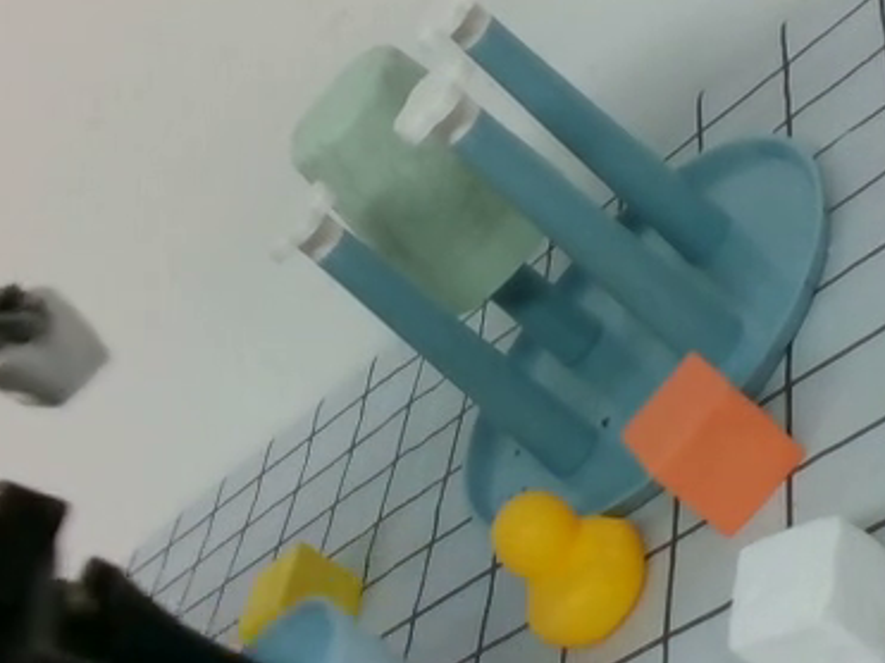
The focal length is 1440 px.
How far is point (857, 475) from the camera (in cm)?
37.4
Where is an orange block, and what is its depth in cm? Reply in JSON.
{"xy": [700, 435], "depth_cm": 38.4}
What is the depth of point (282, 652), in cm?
38.2
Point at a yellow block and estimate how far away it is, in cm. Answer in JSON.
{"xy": [301, 573], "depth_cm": 55.0}
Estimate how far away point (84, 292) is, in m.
0.693
